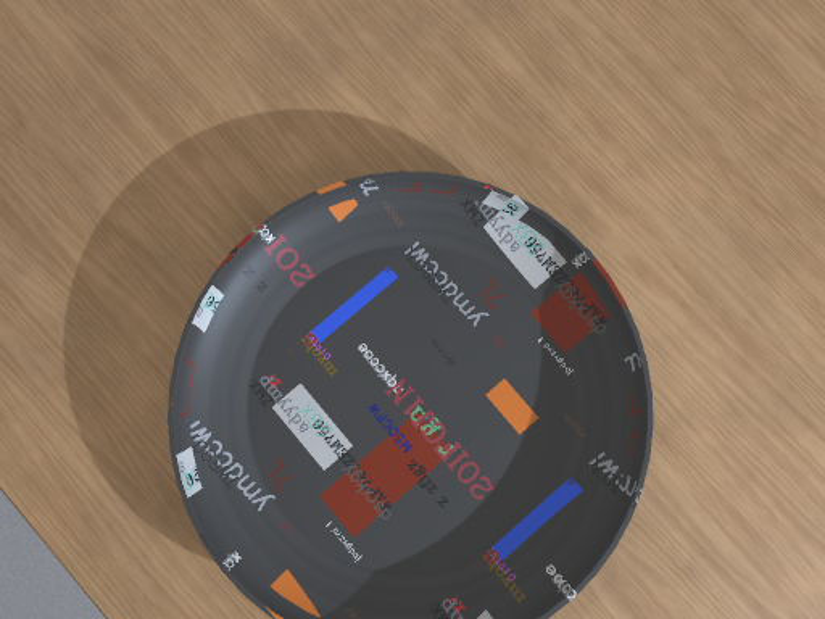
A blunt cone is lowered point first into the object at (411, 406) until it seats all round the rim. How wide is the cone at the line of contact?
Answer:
23.8 cm
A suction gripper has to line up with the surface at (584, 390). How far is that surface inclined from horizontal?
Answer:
24 deg
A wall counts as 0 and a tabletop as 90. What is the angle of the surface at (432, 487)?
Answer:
90 deg
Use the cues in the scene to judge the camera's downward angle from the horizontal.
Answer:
83 deg
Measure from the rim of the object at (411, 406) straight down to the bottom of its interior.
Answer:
2.7 cm
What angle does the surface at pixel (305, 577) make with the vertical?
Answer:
60 deg
